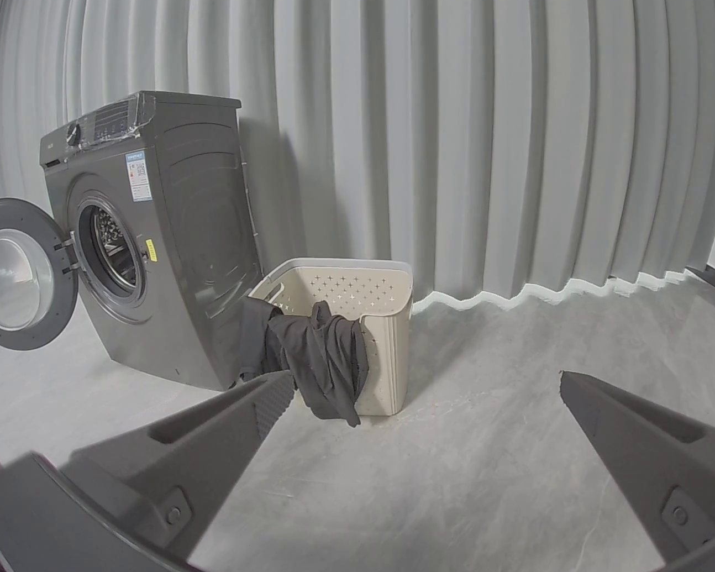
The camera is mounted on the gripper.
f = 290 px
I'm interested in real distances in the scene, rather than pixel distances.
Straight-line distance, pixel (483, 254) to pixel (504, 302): 0.24 m.
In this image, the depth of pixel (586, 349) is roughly 0.80 m.
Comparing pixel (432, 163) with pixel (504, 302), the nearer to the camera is pixel (432, 163).
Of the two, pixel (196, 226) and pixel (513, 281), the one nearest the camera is pixel (196, 226).
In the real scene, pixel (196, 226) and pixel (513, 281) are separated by 1.15 m, point to point.
